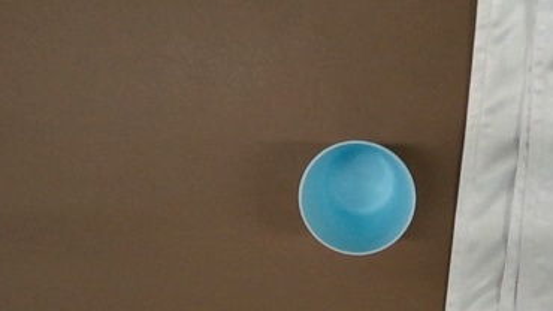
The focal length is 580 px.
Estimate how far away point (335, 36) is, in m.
0.454
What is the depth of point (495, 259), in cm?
46.0
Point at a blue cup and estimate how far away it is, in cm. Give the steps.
Location: (357, 192)
Endpoints: (299, 198), (414, 198)
Span in pixels = 414 - 299 = 115 px
Physical span ≈ 8.4 cm
Distance from the camera = focal length * physical span / span in pixels = 580 * 8.4 / 115 = 42.4 cm
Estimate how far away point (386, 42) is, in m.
0.452
